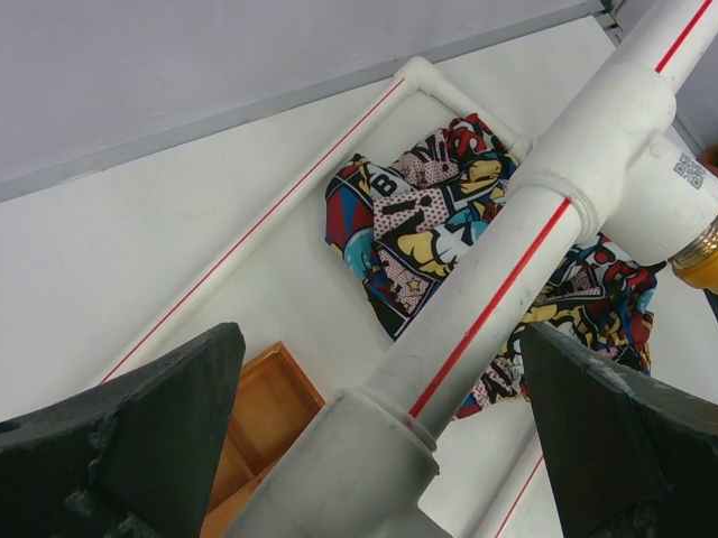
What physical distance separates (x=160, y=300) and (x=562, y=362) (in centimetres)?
46.1

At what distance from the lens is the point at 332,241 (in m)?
0.509

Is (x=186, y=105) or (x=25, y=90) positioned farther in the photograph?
(x=186, y=105)

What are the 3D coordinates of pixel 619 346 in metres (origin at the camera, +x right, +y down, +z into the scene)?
(0.268, 0.080, 0.481)

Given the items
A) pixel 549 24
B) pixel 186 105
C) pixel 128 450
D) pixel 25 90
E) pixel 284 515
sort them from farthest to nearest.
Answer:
pixel 549 24
pixel 186 105
pixel 25 90
pixel 284 515
pixel 128 450

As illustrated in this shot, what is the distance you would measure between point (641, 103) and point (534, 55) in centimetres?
59.9

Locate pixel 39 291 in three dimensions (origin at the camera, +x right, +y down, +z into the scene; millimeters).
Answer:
(-314, 23, 494)

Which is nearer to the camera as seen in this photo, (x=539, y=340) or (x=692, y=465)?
(x=692, y=465)

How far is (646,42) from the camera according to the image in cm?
16.8

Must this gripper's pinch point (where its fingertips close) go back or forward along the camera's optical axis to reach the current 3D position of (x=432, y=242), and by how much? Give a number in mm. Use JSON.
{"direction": "forward", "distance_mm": 347}

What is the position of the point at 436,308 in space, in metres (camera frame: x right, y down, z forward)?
(0.022, 0.011, 0.135)

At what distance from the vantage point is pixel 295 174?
0.563 m

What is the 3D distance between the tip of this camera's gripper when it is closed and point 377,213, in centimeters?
35.8

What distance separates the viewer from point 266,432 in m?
0.467

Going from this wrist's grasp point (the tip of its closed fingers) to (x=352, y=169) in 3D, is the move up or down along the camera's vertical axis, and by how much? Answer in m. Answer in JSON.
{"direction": "up", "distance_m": 0.127}

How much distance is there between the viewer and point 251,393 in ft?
1.579

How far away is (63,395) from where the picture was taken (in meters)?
0.466

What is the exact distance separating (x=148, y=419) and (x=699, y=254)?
17.0cm

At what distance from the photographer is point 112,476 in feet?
0.265

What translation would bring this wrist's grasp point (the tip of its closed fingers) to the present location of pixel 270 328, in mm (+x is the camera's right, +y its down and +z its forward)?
(-97, 43, 360)

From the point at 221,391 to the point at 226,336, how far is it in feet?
0.048

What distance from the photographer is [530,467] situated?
0.490 metres

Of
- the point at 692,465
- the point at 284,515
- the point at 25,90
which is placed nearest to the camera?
the point at 692,465

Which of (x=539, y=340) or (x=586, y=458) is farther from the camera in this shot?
(x=539, y=340)

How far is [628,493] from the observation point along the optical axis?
0.269 ft

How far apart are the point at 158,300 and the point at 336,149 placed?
0.255 m

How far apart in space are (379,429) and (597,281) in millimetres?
450
